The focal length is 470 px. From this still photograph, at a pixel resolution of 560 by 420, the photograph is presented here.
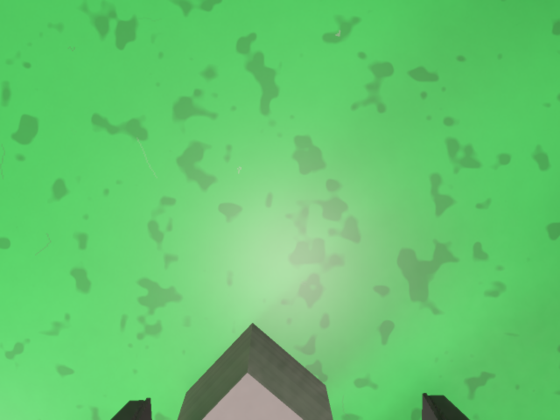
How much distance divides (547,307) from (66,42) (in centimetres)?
16.5

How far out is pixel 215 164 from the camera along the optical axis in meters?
0.139

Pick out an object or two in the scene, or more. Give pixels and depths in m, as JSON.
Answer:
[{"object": "block", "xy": [256, 385], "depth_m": 0.117}]

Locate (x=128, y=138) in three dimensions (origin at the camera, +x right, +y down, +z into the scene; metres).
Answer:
(-0.044, -0.021, 0.138)

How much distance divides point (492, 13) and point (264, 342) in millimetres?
116

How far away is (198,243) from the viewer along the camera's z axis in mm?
143

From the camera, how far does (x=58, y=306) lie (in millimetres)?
145

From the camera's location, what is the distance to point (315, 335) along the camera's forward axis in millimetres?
148

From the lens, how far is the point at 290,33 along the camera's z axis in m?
0.134

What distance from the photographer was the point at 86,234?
14.2cm

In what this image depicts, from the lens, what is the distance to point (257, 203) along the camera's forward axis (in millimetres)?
141

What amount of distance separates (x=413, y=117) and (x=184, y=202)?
0.237 feet

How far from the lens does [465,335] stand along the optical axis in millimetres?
149

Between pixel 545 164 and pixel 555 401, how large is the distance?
7.7cm

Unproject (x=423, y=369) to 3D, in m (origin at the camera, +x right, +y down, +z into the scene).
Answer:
(0.046, 0.051, 0.151)
